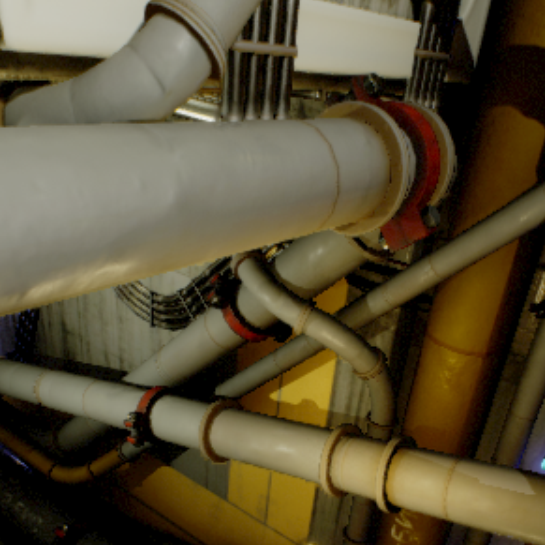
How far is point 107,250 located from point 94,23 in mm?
827

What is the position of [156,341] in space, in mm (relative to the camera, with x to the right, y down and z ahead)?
(-1484, 944, 7818)

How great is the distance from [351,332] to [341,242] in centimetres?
79

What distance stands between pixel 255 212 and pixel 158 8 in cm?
71

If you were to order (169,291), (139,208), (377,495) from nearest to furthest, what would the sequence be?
(139,208), (377,495), (169,291)

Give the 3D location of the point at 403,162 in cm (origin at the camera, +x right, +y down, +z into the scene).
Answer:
(65, -51, 306)

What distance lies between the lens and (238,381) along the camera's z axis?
6.43 meters

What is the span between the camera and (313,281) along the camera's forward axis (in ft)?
17.0

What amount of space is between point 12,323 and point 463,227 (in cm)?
791

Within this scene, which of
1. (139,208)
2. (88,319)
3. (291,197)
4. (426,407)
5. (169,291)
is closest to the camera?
(139,208)

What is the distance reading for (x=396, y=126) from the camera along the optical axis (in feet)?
10.2

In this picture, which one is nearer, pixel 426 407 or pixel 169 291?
pixel 426 407

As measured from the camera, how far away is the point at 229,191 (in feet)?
7.29

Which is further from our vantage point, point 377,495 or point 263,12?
point 377,495

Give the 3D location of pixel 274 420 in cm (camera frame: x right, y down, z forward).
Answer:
(2, 138, 538)

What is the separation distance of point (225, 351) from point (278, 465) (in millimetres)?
1436

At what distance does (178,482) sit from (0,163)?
738 cm

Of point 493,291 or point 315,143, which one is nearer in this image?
point 315,143

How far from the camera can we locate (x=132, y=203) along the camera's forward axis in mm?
1898

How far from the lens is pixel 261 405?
6.85 meters

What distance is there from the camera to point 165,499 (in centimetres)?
854

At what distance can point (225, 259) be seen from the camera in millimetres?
6620

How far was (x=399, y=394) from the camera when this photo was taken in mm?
6152
